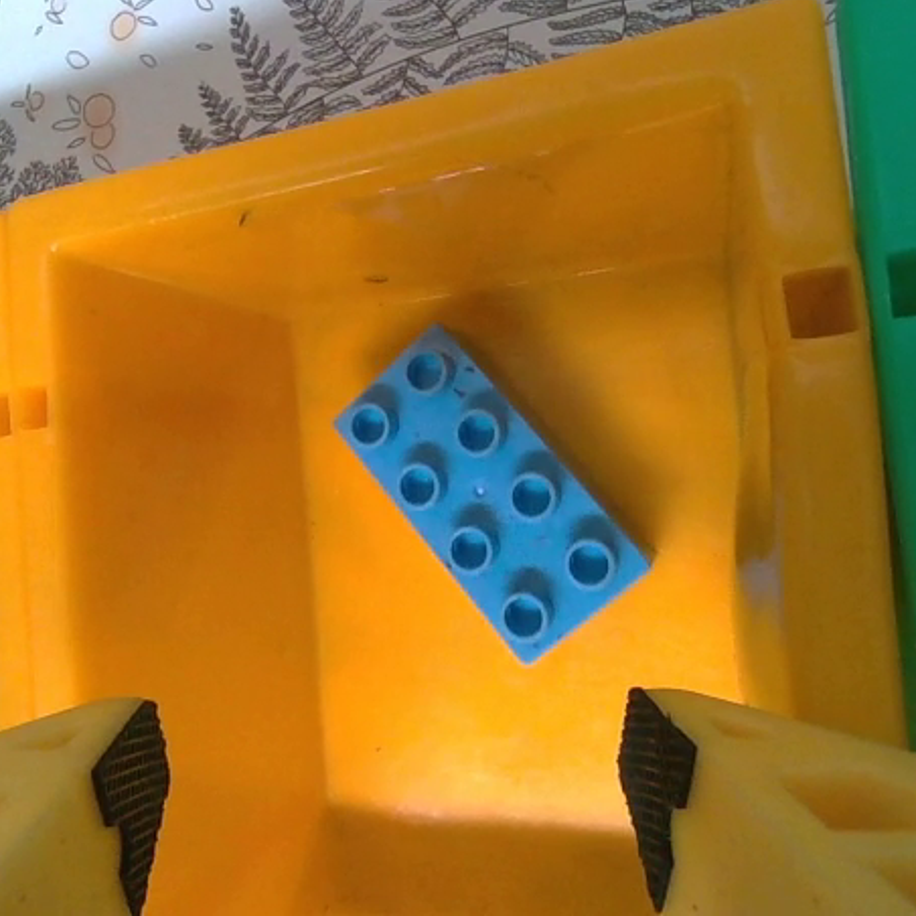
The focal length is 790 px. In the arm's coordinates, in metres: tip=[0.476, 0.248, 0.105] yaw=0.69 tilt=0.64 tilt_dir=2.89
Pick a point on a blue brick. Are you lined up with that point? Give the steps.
Blue brick: pixel (525, 540)
Spot straight below the gripper: (523, 632)
Error right in the picture ≈ 0.000 m
Error up in the picture ≈ 0.018 m
Picture right, in the arm's axes = (cos(yaw), sin(yaw)) = (cos(0.69), sin(0.69)) = (0.771, 0.637)
Picture up, in the arm's axes = (-sin(yaw), cos(yaw)) = (-0.637, 0.771)
Move = error right · picture right + error up · picture up = 0.000 · (0.771, 0.637) + 0.018 · (-0.637, 0.771) = (-0.011, 0.014) m
New position = tip + move = (0.476, 0.248) + (-0.011, 0.014) = (0.465, 0.262) m
Distance to move = √((-0.011)² + 0.014²) = 0.018 m
Lined up (within 0.02 m)? 0.018 < 0.02, so yes
